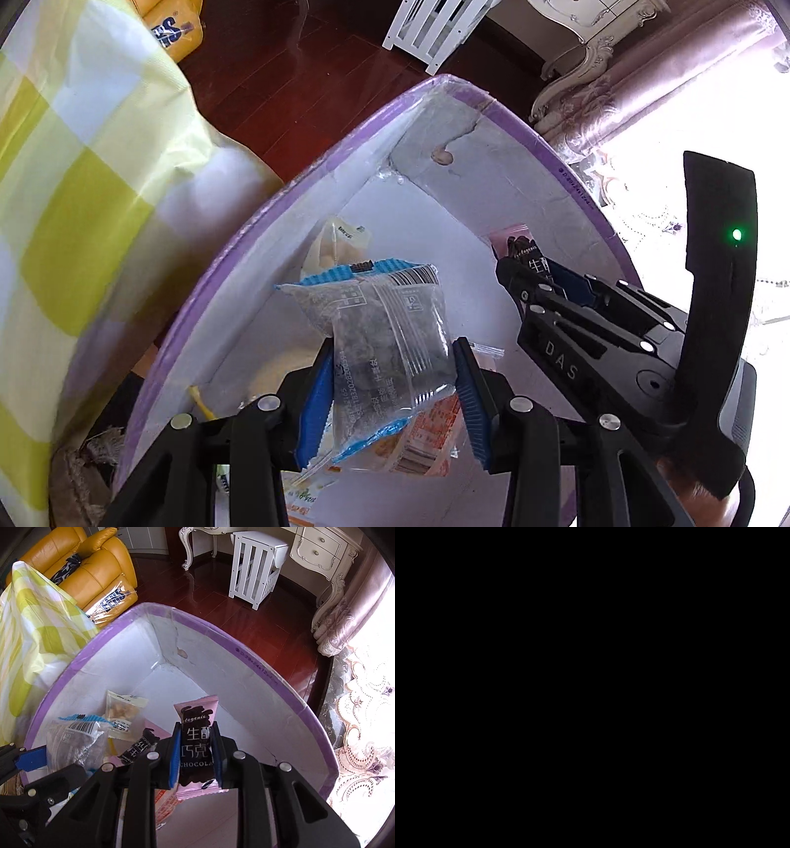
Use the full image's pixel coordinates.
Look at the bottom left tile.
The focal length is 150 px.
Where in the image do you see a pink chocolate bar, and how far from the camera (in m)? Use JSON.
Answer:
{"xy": [196, 724], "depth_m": 0.108}

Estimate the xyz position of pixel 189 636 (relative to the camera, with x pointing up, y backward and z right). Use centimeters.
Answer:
(4.9, -13.6, -0.7)

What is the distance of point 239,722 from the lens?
19.3 centimetres

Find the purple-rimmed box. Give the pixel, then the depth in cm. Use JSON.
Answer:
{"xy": [291, 700], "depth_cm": 9.3}

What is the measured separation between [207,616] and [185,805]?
2.995 ft

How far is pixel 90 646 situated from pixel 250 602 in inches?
41.57

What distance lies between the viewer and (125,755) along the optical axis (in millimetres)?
155

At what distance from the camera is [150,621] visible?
0.464 ft

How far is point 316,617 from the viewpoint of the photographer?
695 millimetres

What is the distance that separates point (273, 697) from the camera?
0.108 meters

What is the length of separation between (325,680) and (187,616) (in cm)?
97.1

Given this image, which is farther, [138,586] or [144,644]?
[138,586]

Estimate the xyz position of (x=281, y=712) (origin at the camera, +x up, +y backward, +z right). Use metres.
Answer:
(-0.020, -0.111, 0.070)

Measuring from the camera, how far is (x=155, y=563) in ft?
3.868

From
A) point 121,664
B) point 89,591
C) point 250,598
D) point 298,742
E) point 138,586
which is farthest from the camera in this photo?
point 138,586

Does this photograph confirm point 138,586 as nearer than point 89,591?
No

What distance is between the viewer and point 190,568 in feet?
3.538

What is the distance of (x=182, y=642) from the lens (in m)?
0.155

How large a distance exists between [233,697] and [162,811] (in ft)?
0.485
